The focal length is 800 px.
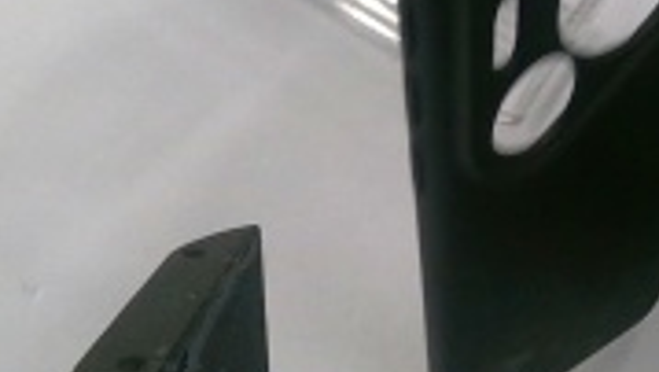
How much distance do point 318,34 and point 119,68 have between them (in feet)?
0.262

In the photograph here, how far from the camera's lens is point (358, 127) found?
1.006ft

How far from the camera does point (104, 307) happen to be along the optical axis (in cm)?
24.0

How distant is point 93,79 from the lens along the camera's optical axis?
0.951 ft

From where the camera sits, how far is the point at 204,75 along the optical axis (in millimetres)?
303

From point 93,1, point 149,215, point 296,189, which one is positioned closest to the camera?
point 149,215

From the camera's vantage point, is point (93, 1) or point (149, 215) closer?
point (149, 215)

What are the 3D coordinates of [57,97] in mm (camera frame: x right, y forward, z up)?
(-90, 282, 29)

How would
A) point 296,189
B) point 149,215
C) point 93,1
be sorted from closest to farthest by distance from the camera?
point 149,215 < point 296,189 < point 93,1

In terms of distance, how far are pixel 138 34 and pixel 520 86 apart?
6.06 inches

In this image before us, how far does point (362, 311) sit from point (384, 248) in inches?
1.07

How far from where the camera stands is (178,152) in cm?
28.0

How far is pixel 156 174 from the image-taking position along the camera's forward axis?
272mm

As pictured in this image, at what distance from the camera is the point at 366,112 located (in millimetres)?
312

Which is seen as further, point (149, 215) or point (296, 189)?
point (296, 189)

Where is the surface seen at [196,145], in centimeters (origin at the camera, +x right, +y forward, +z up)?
(-4.4, 28.3, 1.3)

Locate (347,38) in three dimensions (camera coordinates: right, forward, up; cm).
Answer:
(0.8, 33.4, 5.9)

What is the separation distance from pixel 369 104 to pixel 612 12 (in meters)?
0.152

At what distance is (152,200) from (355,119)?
0.278ft

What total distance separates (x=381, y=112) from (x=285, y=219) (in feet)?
0.218

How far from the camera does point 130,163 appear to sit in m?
0.273

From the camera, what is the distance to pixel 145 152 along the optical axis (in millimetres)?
277
